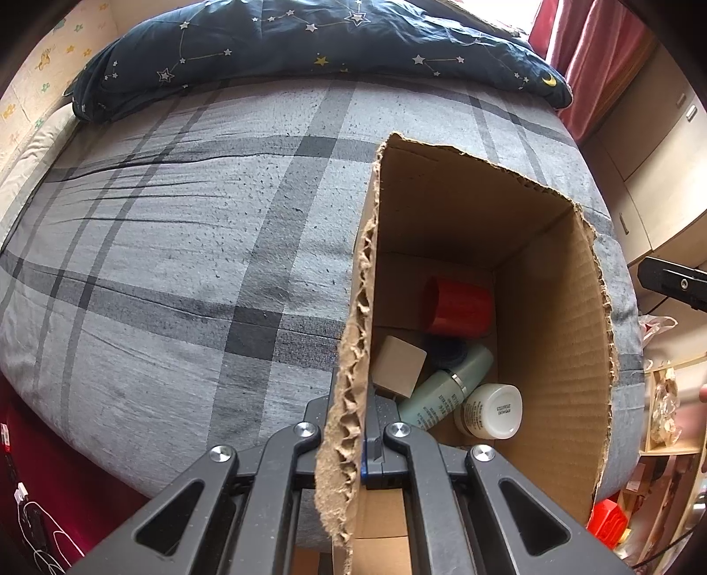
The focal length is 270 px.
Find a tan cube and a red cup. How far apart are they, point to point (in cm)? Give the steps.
Tan cube: pixel (397, 365), depth ≈ 16.3 cm
Red cup: pixel (459, 307), depth ≈ 18.0 cm
Gap across the image ≈ 5.9 cm
Depth gap = 18.0 - 16.3 = 1.7 cm
Distance = √(gap across the image² + depth gap²) = √(5.9² + 1.7²) = 6.1 cm
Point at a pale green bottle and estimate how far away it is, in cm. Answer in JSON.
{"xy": [446, 387], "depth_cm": 16.6}
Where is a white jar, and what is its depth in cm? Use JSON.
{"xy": [492, 411], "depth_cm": 15.1}
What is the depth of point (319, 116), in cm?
28.5
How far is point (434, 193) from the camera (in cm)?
15.7
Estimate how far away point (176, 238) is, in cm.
23.5
